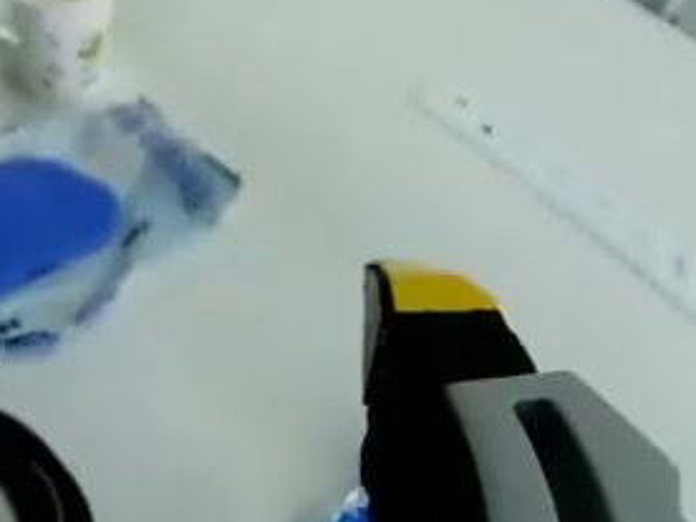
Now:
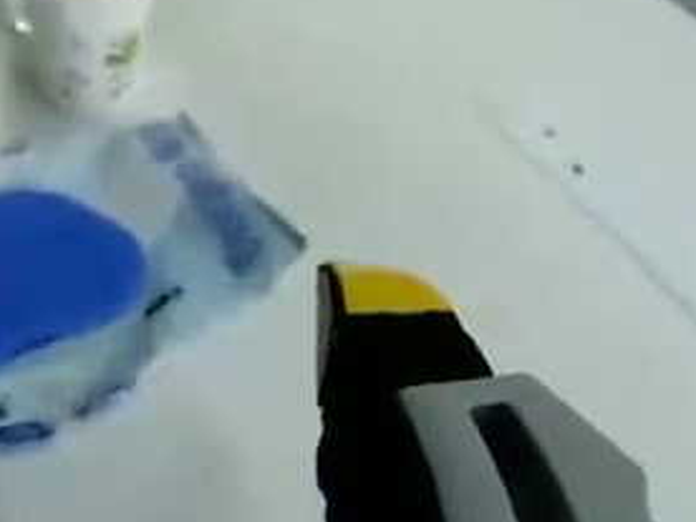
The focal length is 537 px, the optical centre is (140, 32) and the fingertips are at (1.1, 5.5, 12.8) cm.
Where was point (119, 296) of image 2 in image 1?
[102, 232]
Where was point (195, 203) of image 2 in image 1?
[156, 162]
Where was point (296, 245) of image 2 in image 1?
[233, 185]
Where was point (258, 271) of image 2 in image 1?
[206, 208]
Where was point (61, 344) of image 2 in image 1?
[59, 270]
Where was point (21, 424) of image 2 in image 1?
[32, 333]
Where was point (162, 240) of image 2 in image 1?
[132, 191]
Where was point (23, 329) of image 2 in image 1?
[28, 262]
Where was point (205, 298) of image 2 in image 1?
[167, 231]
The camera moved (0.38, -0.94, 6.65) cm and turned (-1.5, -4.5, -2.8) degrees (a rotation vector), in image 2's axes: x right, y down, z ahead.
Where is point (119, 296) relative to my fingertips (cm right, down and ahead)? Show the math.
Same point in image 1: (102, 232)
Lens distortion: too large to triangulate
Estimated depth: about 18.5 cm
Right of the camera: about -0.8 cm
Down from the camera: about 10.0 cm
From the fingertips = (right, down, depth) - fingertips = (-0.8, 10.0, 18.5) - (1.1, 5.5, 12.8) = (-1.9, 4.5, 5.7) cm
Between the fingers? no
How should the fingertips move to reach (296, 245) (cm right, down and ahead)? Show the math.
Same point in image 1: (233, 185)
Lens distortion: too large to triangulate
Estimated depth: about 18.8 cm
Right of the camera: about 5.9 cm
Down from the camera: about 8.2 cm
From the fingertips = (right, down, depth) - fingertips = (5.9, 8.2, 18.8) - (1.1, 5.5, 12.8) = (4.8, 2.7, 6.0) cm
Between the fingers? no
